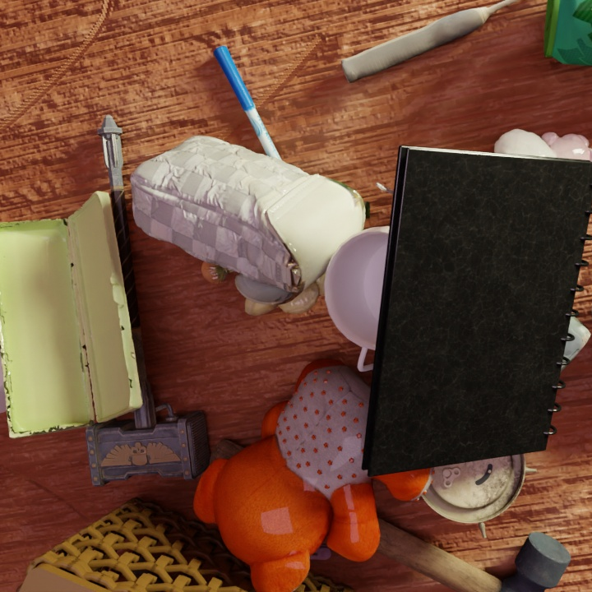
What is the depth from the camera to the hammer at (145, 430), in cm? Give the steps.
Edges: (108, 116), (108, 483)
Physical size across the view ~ 32.6 cm
Size in the image = 483 - 116 = 367 px
Focal length ~ 750 px
Depth = focal length * physical size / size in the image = 750 * 32.6 / 367 = 66.6 cm
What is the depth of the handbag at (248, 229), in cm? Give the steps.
Edges: (140, 164), (330, 260)
Physical size across the view ~ 17.3 cm
Size in the image = sqrt((330 - 140)**2 + (260 - 164)**2) = 213 px
Depth = focal length * physical size / size in the image = 750 * 17.3 / 213 = 60.9 cm
